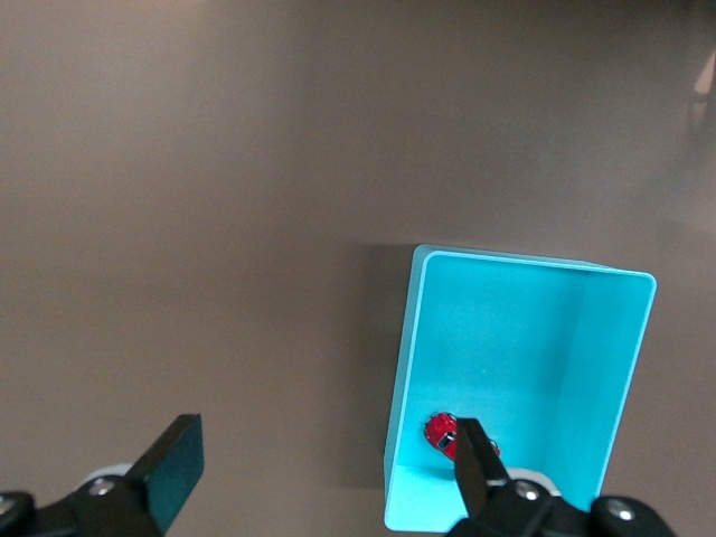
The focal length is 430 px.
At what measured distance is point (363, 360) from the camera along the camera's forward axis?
1.796 feet

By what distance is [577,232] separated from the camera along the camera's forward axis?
52.8 centimetres

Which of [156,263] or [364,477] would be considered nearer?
[156,263]

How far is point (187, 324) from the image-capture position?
0.523 m

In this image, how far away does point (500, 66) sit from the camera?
1.572ft

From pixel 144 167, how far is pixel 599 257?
55.0 cm

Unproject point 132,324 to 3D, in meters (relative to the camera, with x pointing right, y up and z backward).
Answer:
(-0.275, -0.066, -0.519)

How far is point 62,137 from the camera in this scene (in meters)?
0.467

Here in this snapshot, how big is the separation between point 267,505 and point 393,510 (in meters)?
0.186

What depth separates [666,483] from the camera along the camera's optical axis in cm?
61.9

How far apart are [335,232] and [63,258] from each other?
1.037ft

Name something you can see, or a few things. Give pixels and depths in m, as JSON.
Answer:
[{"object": "box", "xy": [525, 335], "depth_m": 0.555}, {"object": "toy", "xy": [441, 433], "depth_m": 0.551}]

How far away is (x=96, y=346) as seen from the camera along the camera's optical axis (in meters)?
0.522

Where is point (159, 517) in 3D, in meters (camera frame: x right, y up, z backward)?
(-0.055, -0.068, -0.118)

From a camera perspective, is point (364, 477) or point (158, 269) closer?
point (158, 269)

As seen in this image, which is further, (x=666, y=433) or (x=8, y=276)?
(x=666, y=433)

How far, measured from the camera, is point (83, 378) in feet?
1.738

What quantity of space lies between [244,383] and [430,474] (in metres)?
0.275
